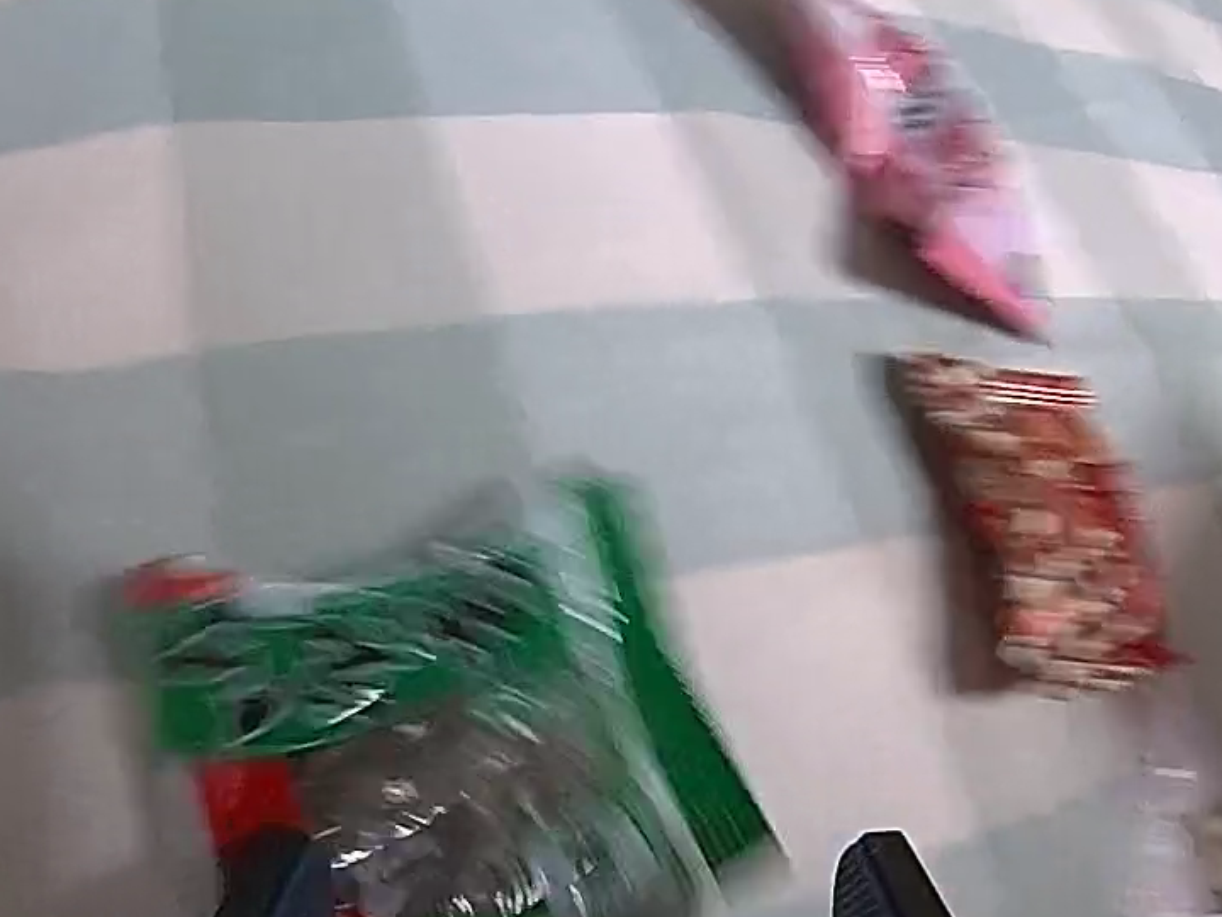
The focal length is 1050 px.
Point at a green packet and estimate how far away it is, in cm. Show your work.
Pixel: (494, 744)
Edges: (203, 786), (685, 682)
Apparent span = √((685 − 203)² + (786 − 682)²) = 493 px
Actual span ≈ 6.9 cm
Distance from the camera = focal length × actual span ÷ apparent span = 1050 × 6.9 ÷ 493 = 14.7 cm
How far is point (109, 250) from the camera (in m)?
0.18
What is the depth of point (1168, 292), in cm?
28.1
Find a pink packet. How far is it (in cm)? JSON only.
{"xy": [900, 116], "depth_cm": 23.4}
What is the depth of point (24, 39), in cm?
19.2
